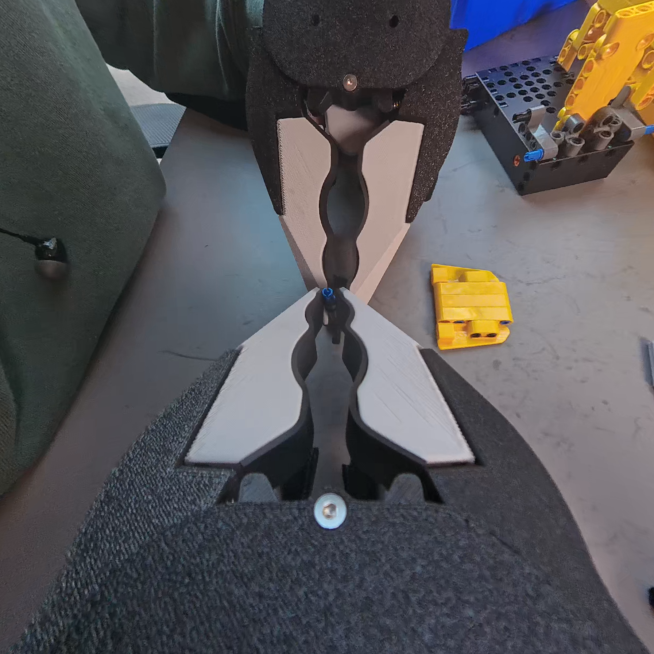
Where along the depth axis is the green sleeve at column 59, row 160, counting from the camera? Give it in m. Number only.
0.161
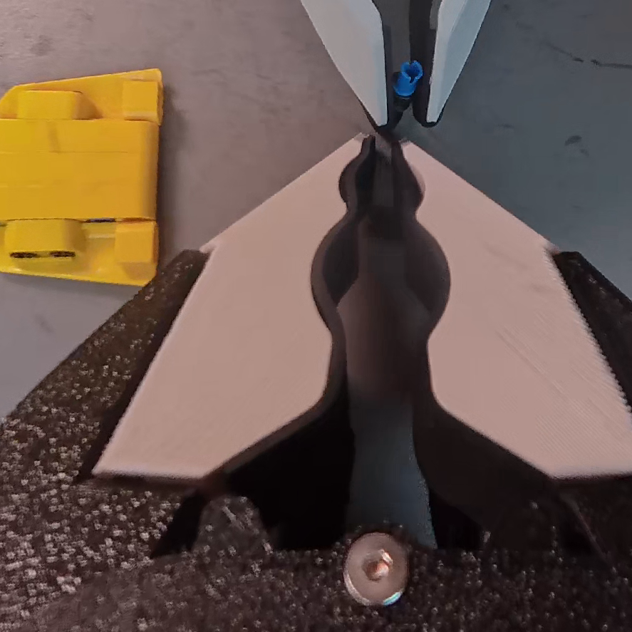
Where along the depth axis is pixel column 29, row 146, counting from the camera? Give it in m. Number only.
0.136
